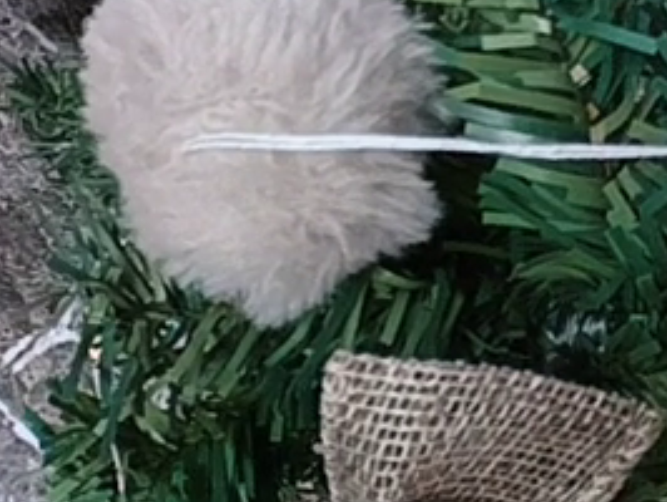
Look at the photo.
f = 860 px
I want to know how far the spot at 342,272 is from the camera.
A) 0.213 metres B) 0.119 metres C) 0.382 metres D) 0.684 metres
B) 0.119 metres
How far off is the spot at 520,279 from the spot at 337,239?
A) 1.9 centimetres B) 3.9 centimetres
B) 3.9 centimetres
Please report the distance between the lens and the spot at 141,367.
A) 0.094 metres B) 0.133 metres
B) 0.133 metres
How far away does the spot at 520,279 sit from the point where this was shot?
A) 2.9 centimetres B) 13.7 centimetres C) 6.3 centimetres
B) 13.7 centimetres
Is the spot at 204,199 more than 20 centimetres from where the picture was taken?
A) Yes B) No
B) No
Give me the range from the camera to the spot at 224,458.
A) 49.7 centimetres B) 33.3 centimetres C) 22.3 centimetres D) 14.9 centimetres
D) 14.9 centimetres
